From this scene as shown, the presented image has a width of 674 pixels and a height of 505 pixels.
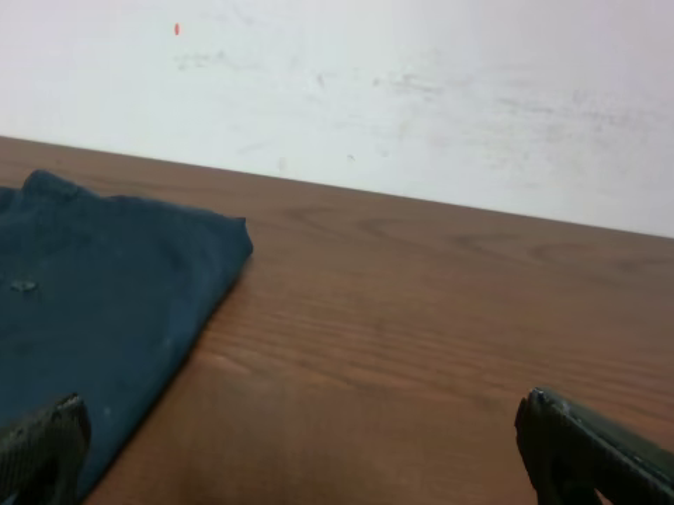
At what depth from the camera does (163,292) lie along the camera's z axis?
0.322m

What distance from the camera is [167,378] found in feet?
0.942

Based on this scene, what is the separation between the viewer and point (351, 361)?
1.127 ft

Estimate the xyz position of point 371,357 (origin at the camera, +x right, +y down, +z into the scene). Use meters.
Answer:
(0.026, 0.080, 0.352)

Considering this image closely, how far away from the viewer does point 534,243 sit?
1.877ft

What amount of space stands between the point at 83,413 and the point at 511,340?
37.2 centimetres

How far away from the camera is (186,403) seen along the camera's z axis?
0.930ft

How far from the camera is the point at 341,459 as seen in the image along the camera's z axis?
0.891ft

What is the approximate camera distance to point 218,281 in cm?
35.2

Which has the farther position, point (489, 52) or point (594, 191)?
point (594, 191)

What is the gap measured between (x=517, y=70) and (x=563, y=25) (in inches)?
2.47

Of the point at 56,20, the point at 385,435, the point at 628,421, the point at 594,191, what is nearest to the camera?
the point at 385,435

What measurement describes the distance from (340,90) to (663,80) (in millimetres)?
374

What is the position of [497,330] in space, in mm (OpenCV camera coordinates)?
(140, 68, 409)

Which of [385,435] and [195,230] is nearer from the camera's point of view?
[385,435]

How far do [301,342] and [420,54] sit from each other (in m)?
0.378

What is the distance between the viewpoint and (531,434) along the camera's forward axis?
0.092 metres

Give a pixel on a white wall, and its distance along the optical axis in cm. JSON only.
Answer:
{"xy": [416, 97], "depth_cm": 56.4}
